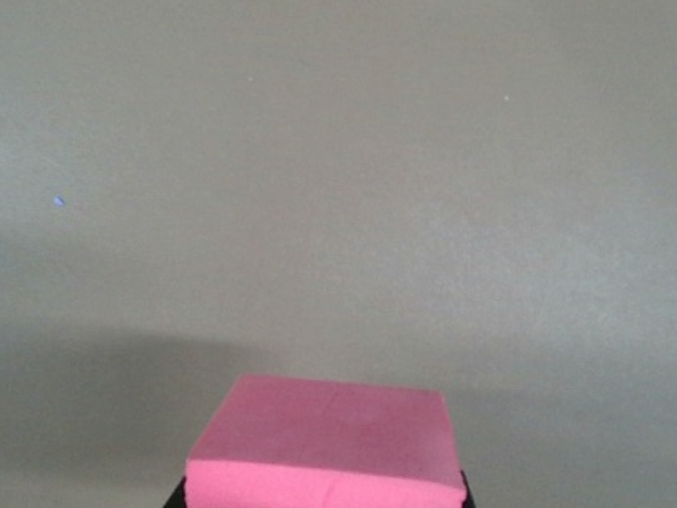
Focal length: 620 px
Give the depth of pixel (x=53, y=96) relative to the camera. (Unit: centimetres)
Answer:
30.3
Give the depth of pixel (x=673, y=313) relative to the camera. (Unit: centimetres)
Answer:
34.0
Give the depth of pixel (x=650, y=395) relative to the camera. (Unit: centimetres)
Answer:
33.7
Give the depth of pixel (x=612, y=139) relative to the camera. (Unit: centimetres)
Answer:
33.7
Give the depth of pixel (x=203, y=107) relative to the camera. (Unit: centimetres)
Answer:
31.1
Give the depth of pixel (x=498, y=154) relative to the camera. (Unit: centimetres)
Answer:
32.9
